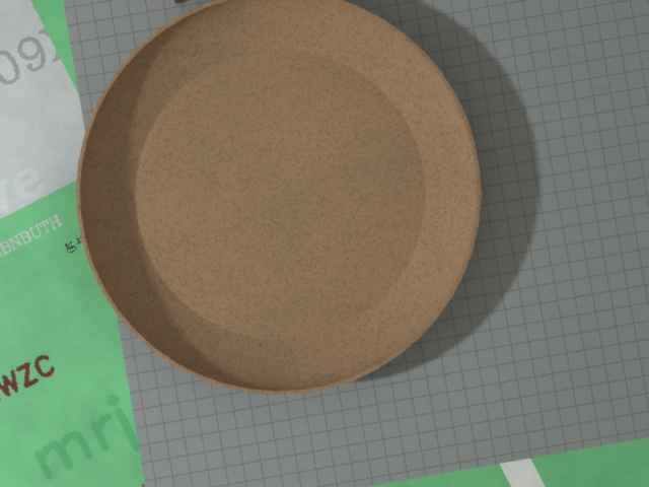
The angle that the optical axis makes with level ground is 89 degrees.
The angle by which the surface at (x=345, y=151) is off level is 0 degrees.
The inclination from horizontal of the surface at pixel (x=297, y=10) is 39 degrees.
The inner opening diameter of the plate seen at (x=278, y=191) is 18.3 centimetres.
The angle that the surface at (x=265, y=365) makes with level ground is 30 degrees.
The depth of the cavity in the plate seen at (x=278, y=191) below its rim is 1.6 centimetres.
